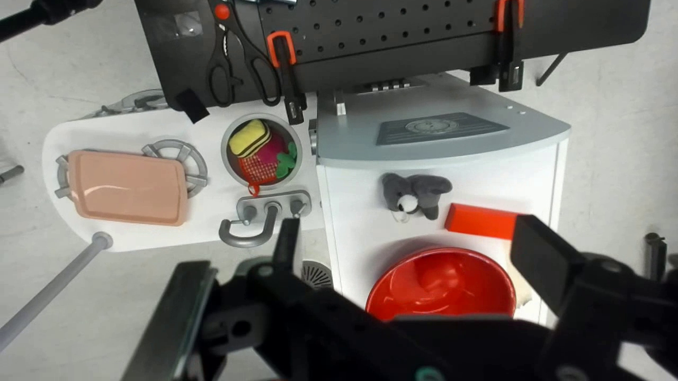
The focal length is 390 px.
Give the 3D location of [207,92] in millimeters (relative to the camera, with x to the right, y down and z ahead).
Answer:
(-163, -123, 485)

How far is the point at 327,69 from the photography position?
0.477 m

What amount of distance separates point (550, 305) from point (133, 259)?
1.466 metres

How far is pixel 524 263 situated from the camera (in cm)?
15.1

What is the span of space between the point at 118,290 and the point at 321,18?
135.4 cm

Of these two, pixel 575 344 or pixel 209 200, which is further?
pixel 209 200

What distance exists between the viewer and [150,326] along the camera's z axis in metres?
0.091

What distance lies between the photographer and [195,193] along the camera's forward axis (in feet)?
2.635

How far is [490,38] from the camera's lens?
46.4 cm

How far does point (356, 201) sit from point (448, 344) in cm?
32.6

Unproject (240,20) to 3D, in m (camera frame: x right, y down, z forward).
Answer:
(-0.114, -0.197, 0.451)

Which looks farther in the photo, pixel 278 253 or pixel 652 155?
pixel 652 155

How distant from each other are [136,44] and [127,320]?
997 mm

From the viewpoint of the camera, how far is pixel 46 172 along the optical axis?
776mm

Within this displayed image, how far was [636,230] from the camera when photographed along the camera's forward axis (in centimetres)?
137.2

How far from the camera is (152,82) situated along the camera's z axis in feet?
3.759

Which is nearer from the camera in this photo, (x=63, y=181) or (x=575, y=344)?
(x=575, y=344)

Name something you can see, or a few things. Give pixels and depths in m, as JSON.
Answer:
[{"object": "table", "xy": [351, 216], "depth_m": 0.419}, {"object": "grey toy", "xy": [423, 192], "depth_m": 0.370}, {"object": "red bowl", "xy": [443, 283], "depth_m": 0.417}]
